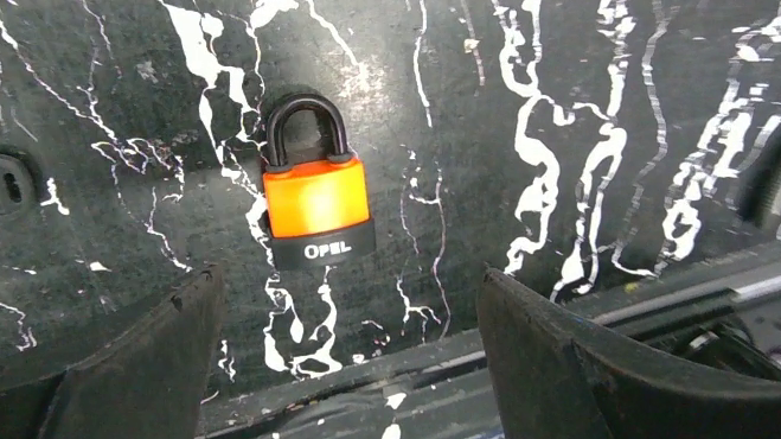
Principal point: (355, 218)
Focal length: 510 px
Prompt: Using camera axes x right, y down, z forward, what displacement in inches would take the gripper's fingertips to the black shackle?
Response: -0.7, -2.5, 2.2

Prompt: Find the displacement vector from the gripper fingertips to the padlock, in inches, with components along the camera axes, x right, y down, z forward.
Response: -0.6, -1.1, 2.3

